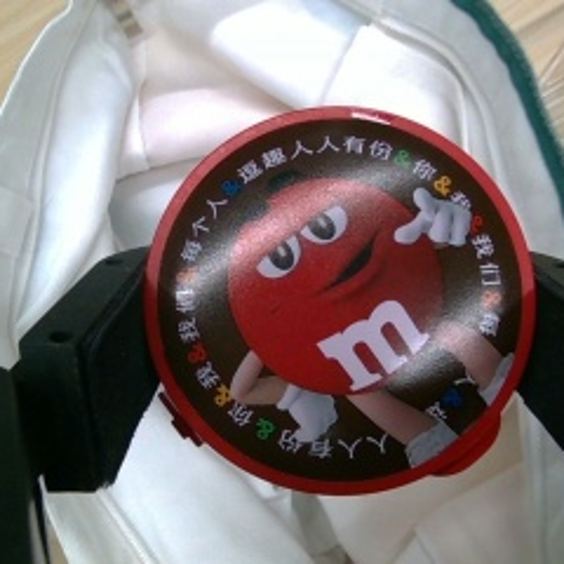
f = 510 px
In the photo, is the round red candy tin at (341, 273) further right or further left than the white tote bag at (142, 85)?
right
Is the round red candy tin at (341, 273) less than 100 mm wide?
yep
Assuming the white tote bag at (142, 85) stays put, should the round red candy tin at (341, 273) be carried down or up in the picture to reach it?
up
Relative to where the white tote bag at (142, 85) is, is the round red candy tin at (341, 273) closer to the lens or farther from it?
closer
